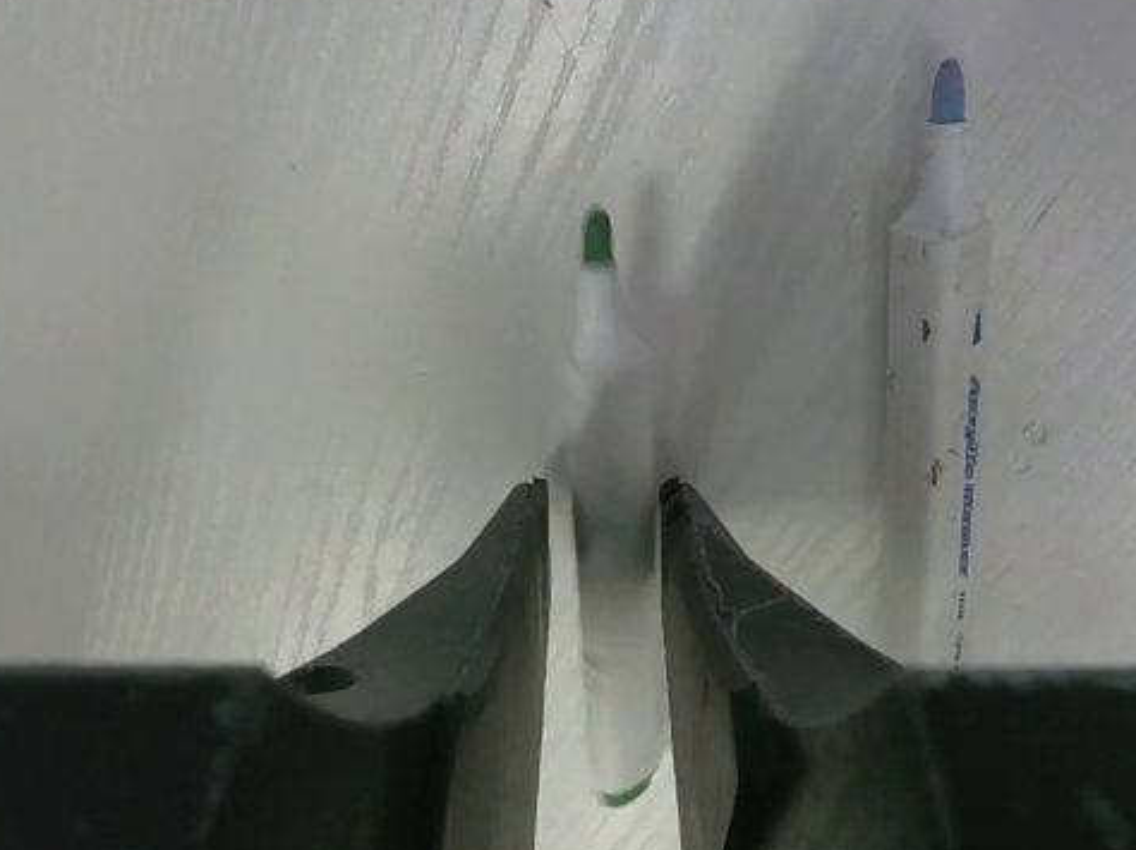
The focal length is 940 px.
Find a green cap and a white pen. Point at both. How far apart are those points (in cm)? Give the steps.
Green cap: at (595, 228), depth ≈ 13.4 cm
White pen: at (940, 240), depth ≈ 11.9 cm
Offset across the image ≈ 4.4 cm
Depth offset = 13.4 − 11.9 = 1.5 cm
Total distance = √(offset across the image² + depth offset²) = √(4.4² + 1.5²) = 4.6 cm
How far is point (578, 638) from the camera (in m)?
0.17
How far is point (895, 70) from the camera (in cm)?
11.8
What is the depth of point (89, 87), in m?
0.14
